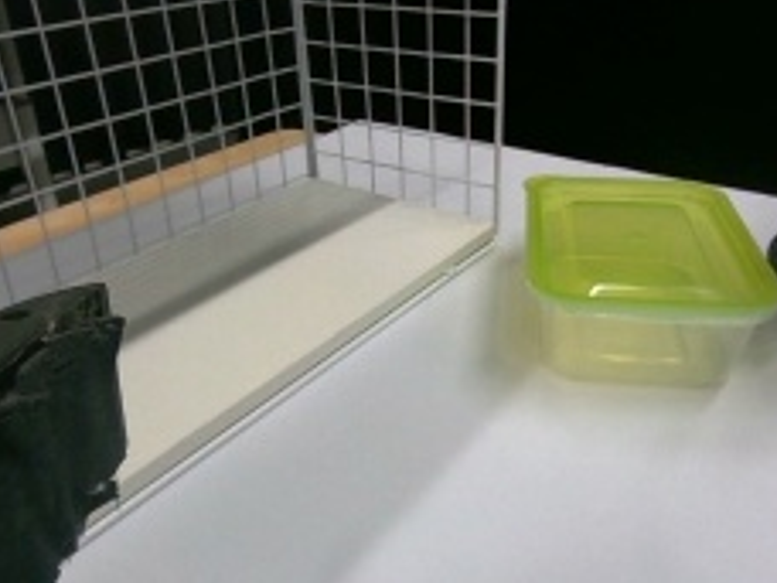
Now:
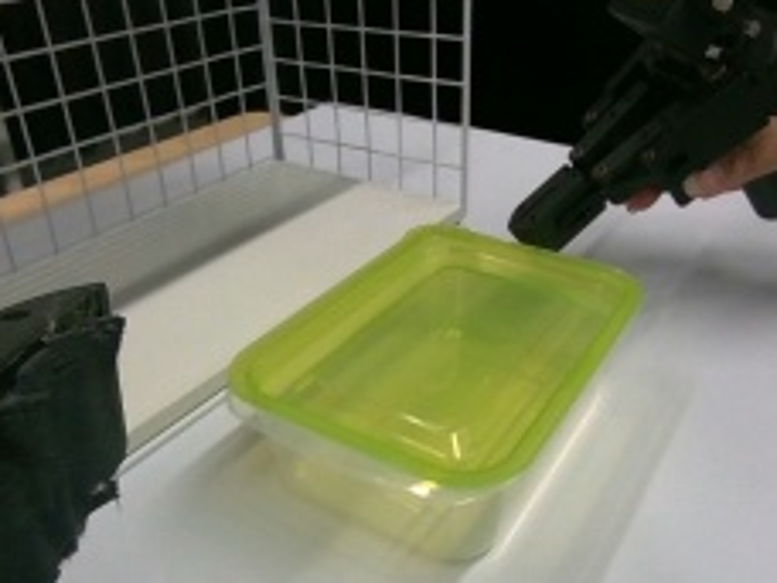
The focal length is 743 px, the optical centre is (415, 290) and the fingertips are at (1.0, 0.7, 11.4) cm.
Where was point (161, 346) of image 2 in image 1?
[200, 363]
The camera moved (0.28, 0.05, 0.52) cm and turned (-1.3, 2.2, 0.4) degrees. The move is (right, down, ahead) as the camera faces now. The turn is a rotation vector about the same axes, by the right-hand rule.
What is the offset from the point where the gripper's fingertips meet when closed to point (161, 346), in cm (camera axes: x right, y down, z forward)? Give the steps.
In image 1: (200, 363)
Lens distortion: small
Corrected for the turn = (200, 363) rotated by (1.3, -2.2, -0.4) degrees = (170, 348)
Parallax in x = 170 - 161 = 9 px, too small to triangulate
Estimated depth ~ 33.0 cm
Right of the camera = (x - centre x) * depth / focal length = (161 - 415) * 33.0 / 743 = -11.3 cm
Down from the camera = (y - centre y) * depth / focal length = (346 - 290) * 33.0 / 743 = 2.5 cm
From the fingertips = (right, down, depth) - fingertips = (-11.3, 2.5, 33.0) - (1.0, 0.7, 11.4) = (-12.3, 1.8, 21.6) cm
Is that point where the fingertips would close? no
